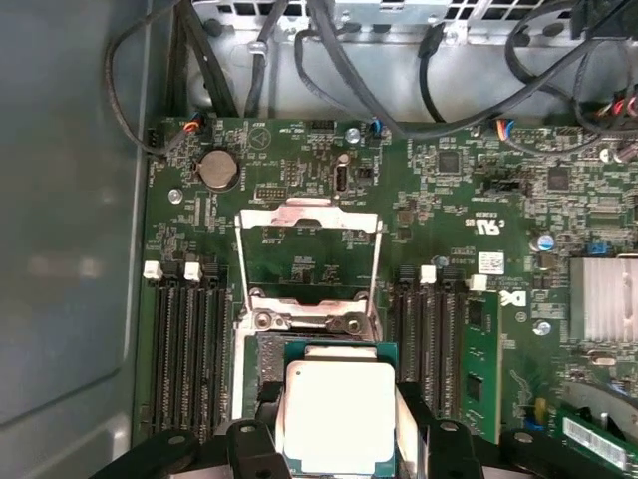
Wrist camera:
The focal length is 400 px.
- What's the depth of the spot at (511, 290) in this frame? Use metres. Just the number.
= 0.21
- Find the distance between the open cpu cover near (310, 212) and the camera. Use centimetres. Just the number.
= 21
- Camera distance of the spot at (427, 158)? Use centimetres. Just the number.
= 21
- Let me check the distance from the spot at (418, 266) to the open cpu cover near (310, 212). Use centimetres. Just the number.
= 6
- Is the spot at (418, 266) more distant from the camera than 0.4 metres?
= No
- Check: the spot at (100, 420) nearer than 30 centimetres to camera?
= Yes
